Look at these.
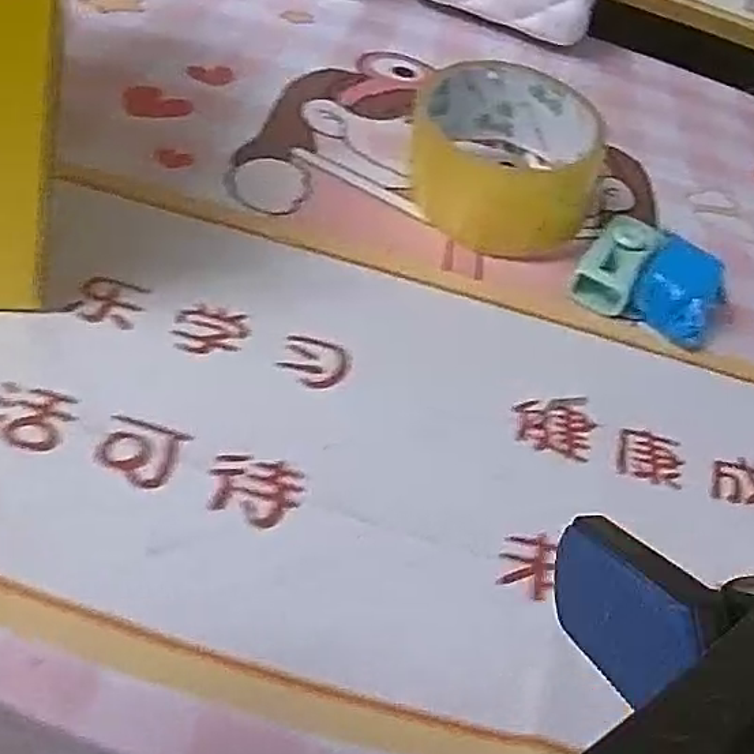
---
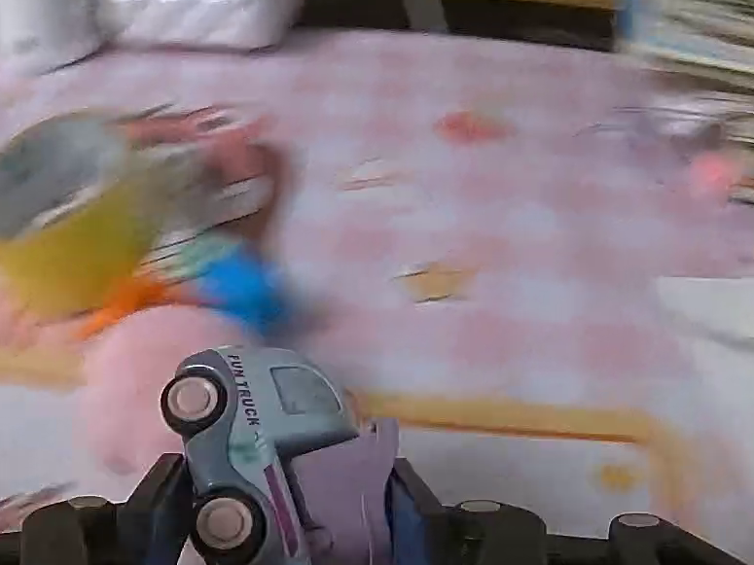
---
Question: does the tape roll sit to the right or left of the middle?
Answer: Left.

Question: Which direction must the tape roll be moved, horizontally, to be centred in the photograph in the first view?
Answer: Left.

